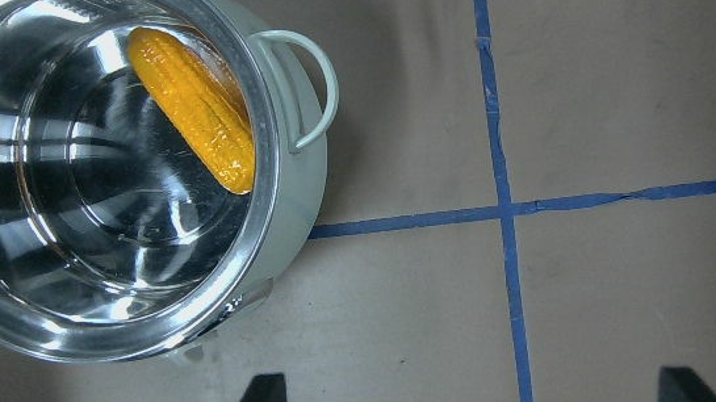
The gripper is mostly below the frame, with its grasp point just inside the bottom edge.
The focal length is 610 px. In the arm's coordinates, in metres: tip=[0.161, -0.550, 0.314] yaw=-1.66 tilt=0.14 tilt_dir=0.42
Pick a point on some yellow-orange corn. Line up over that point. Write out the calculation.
Yellow-orange corn: at (195, 107)
Going straight down, the gripper lands at: (468, 249)
Offset right in the image ≈ -0.180 m
Offset up in the image ≈ 0.105 m
Image right, in the arm's axes = (cos(yaw), sin(yaw)) = (cos(-1.66), sin(-1.66)) = (-0.089, -0.996)
Image up, in the arm's axes = (-sin(yaw), cos(yaw)) = (0.996, -0.089)
Move = offset right × image right + offset up × image up = -0.180 × (-0.089, -0.996) + 0.105 × (0.996, -0.089) = (0.121, 0.170) m
New position = tip + move = (0.161, -0.550) + (0.121, 0.170) = (0.282, -0.380) m
Length of the move = √(0.121² + 0.170²) = 0.209 m
Lined up already (within 0.02 m)? 0.209 ≥ 0.02, so no
